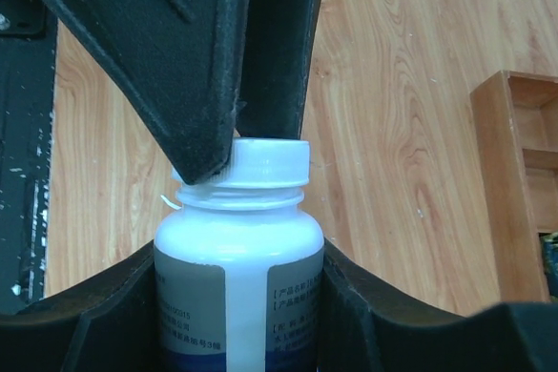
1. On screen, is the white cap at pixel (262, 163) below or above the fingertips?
Above
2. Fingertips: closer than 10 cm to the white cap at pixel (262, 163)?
Yes
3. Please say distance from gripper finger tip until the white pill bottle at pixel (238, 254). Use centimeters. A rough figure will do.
6 cm
